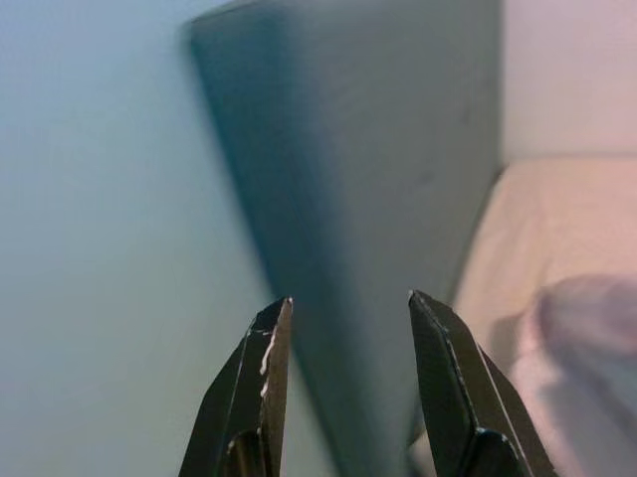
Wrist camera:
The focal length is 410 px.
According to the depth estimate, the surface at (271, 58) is 23.4 centimetres from the camera.
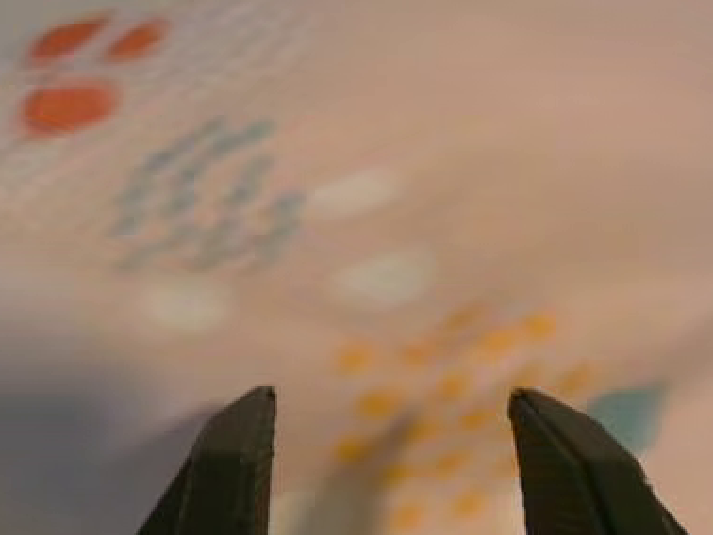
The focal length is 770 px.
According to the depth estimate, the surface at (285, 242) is 16.3 centimetres from the camera.
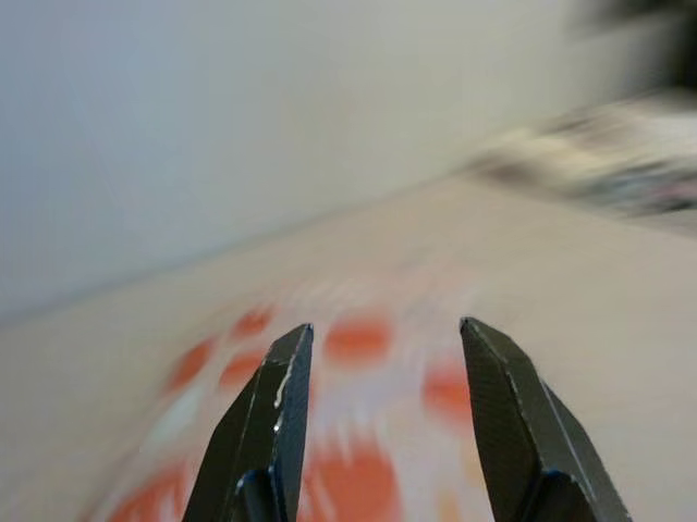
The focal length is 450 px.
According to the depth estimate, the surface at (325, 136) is 84.4 centimetres from the camera.
